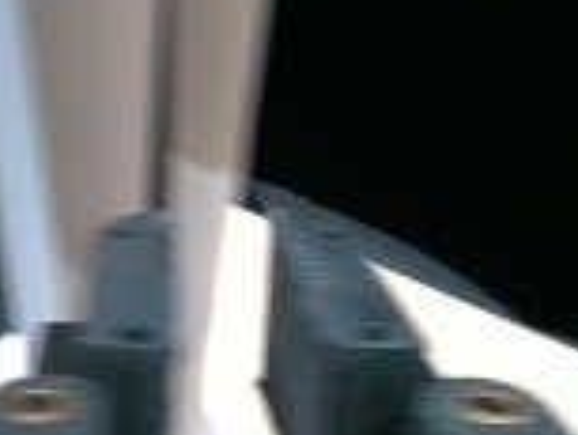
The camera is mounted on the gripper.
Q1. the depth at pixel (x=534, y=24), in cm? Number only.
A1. 130.3

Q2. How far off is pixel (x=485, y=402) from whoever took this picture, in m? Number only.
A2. 0.079

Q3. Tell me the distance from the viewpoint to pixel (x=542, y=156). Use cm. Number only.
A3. 138.7

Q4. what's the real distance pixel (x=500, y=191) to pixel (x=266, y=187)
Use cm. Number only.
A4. 49.5

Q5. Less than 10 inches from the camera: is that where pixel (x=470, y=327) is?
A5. no

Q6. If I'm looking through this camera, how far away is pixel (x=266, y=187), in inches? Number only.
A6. 68.7

